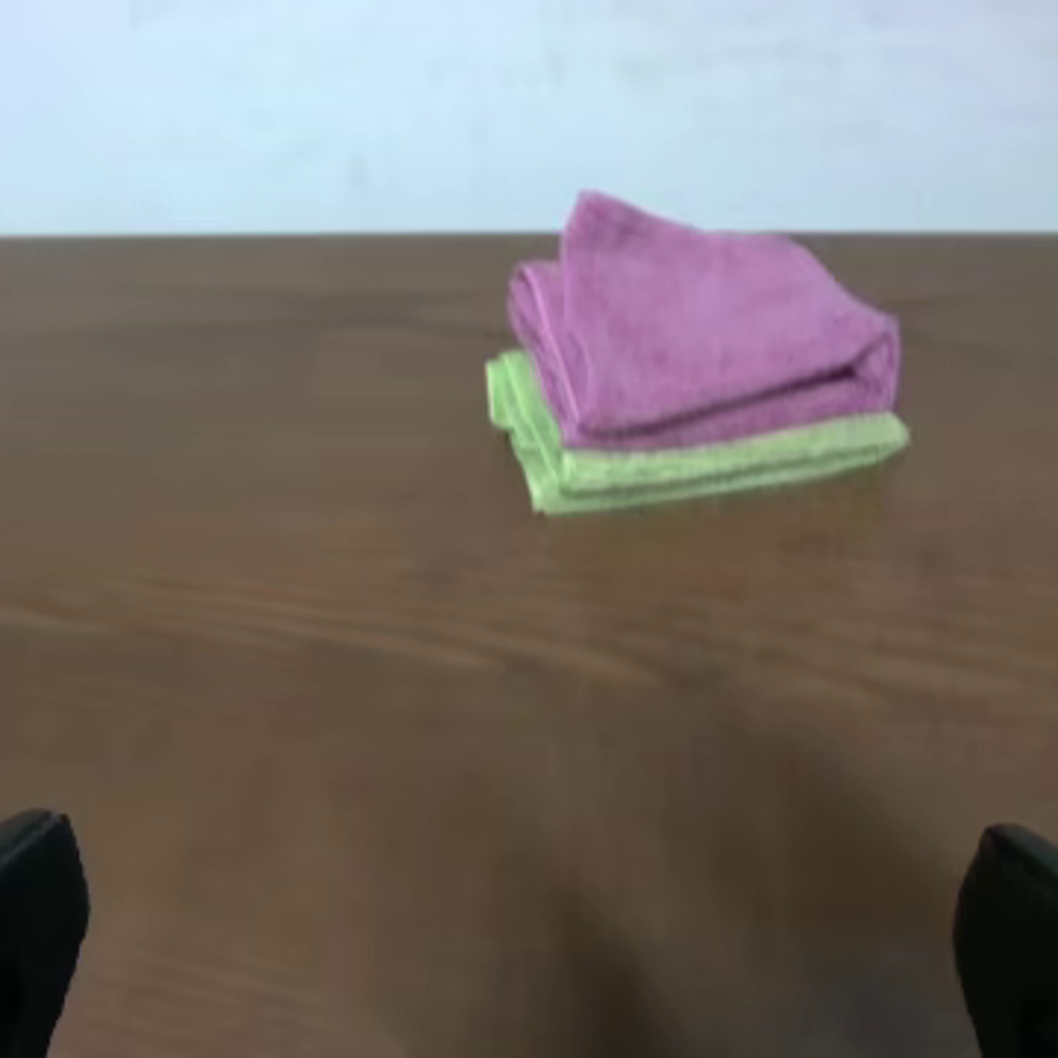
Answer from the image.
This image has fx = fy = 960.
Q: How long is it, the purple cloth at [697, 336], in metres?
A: 0.153 m
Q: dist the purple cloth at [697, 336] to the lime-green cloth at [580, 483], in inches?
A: 3.0 in
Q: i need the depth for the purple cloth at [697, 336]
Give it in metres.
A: 0.385 m
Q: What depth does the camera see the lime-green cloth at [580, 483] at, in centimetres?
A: 38.6 cm
